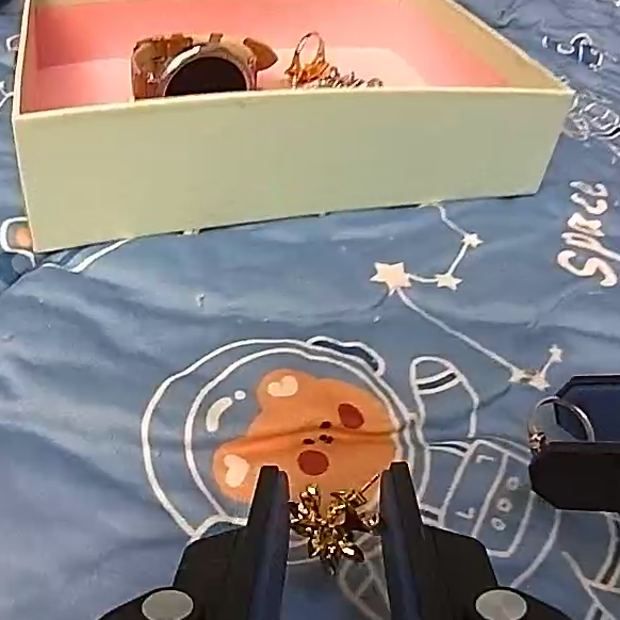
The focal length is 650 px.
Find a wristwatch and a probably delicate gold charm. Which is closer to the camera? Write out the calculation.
Wristwatch: pixel (170, 66), depth ≈ 22.4 cm
Probably delicate gold charm: pixel (330, 532), depth ≈ 13.5 cm
Depths: 13.5 < 22.4
Closer to the camera: probably delicate gold charm
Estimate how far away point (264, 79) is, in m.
0.30
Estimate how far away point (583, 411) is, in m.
0.16
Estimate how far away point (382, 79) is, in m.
0.32
